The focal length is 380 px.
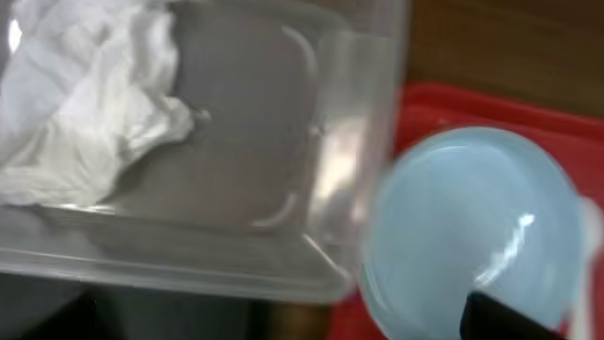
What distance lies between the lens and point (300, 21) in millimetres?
269

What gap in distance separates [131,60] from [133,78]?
0.011 metres

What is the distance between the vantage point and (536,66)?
0.311 metres

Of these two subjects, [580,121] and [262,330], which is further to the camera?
[580,121]

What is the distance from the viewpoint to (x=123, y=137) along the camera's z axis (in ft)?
0.742

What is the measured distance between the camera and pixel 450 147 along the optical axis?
28.7cm

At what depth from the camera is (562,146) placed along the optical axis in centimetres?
31.4

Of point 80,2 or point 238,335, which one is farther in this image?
point 238,335

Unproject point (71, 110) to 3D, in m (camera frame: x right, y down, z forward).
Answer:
(-0.142, -0.036, 0.223)

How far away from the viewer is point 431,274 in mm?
294

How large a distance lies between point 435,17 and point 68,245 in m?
0.310

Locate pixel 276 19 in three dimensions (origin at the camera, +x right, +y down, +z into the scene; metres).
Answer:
(-0.018, -0.106, 0.267)

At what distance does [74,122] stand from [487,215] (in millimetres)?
302

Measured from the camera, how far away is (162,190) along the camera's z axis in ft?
0.840

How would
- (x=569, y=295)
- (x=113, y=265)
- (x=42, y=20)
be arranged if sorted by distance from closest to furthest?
(x=42, y=20), (x=113, y=265), (x=569, y=295)

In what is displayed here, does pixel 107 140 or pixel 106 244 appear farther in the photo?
pixel 106 244

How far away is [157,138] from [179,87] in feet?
0.145

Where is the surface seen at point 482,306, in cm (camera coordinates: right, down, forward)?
(4.1, 3.1, 8.7)

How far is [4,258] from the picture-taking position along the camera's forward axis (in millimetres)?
238

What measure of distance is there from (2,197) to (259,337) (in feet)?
0.648

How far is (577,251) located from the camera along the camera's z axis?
0.304m

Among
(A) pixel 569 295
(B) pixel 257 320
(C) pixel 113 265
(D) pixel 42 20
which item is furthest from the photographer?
(A) pixel 569 295

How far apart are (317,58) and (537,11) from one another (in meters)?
0.186
